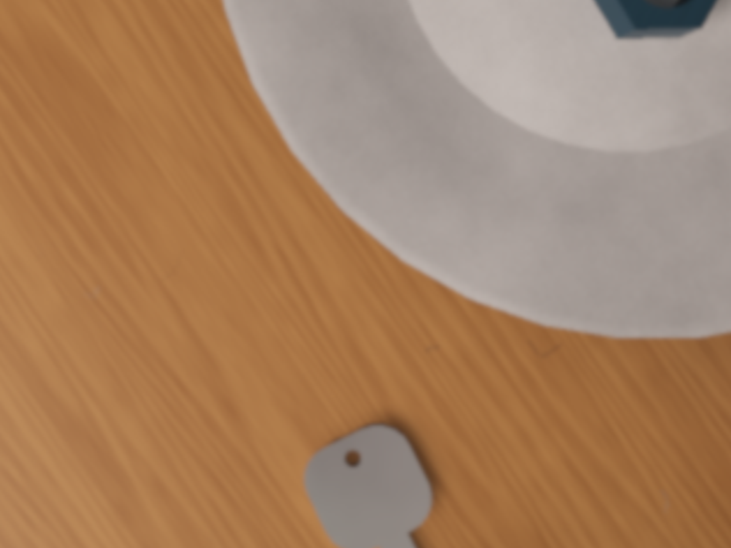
### Is point 618,516 less than 20 centimetres from the camera?
A: No
B: Yes
A

### Is the key at 375,502 less than 60 centimetres from the camera?
A: No
B: Yes
B

### Is point 269,472 less than 10 centimetres from the camera?
A: No
B: Yes
A

### Is point 232,95 less than 20 centimetres from the camera?
A: Yes
B: No
B

### Is point 697,225 less than 50 centimetres from the camera?
A: Yes
B: No
A

### Is point 722,431 less than 60 centimetres from the camera?
A: Yes
B: No
A

